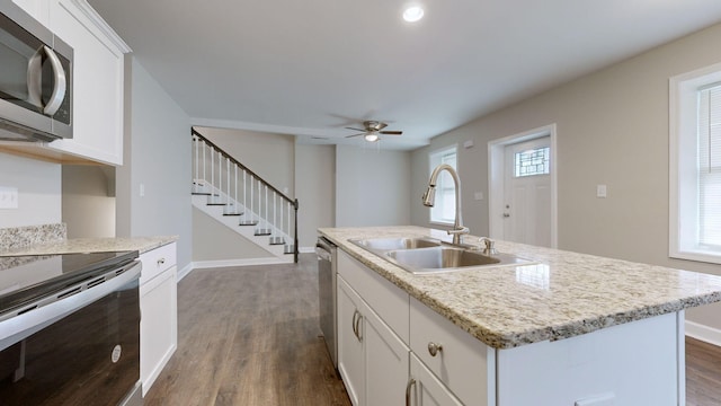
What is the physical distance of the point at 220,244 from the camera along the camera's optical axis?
16.2 feet

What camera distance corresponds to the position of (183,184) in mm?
4031

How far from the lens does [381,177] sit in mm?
6586

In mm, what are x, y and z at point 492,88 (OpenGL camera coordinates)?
(1537, 1328, -3395)

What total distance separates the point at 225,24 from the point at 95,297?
2.00 meters

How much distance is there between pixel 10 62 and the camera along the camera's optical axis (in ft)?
3.52

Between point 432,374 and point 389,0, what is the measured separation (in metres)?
2.11

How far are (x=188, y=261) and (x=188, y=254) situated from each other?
109 mm

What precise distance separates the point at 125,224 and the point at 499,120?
4.57 m

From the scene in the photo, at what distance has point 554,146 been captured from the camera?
11.1ft

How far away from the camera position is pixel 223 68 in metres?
2.85

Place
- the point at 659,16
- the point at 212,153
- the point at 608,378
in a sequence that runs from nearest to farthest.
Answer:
the point at 608,378
the point at 659,16
the point at 212,153

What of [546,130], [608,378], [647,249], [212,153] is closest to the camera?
[608,378]

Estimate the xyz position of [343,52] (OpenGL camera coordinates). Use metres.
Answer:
(-0.15, 1.33, -2.58)

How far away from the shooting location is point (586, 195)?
3088 mm

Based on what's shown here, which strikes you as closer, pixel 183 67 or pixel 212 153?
pixel 183 67

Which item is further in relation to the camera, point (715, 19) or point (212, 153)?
point (212, 153)

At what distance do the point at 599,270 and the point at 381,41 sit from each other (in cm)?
219

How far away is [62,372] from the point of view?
2.97ft

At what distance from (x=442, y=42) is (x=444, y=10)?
414mm

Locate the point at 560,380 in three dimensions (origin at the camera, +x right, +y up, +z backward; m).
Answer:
(0.42, -0.37, -0.61)

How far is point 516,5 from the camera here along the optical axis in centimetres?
197
